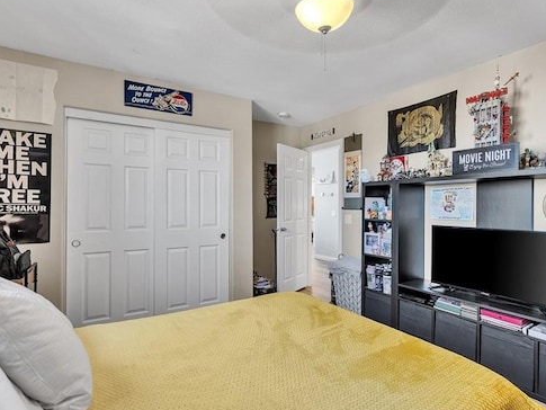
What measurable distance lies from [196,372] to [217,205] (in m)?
2.50

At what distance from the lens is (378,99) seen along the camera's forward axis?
376 centimetres

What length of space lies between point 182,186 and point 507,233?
2972 millimetres

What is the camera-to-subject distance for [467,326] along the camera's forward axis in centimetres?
246

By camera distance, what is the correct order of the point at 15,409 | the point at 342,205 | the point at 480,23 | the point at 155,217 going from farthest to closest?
the point at 342,205
the point at 155,217
the point at 480,23
the point at 15,409

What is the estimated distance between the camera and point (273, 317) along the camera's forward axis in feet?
6.45

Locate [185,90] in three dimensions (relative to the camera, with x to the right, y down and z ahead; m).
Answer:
(-0.93, -1.22, 3.56)

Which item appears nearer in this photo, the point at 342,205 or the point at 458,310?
the point at 458,310

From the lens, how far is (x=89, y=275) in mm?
3094

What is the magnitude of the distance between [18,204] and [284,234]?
110 inches

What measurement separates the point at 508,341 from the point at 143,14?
3.30 m

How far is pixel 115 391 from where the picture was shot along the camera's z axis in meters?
1.22

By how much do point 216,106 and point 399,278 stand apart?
2.65m

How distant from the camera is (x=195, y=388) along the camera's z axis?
1.25 meters

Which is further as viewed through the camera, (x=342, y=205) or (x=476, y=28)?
(x=342, y=205)

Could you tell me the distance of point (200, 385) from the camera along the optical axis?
1.26 meters

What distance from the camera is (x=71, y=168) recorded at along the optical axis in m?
3.01

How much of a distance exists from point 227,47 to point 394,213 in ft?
6.74

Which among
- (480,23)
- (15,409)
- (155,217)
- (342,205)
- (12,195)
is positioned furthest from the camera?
(342,205)

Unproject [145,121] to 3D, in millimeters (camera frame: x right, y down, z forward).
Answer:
(-1268, -840, 3360)

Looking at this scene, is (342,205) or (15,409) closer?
(15,409)

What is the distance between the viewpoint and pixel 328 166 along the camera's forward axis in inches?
248

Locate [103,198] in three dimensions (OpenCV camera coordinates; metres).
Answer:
(-1.59, -0.06, 3.15)
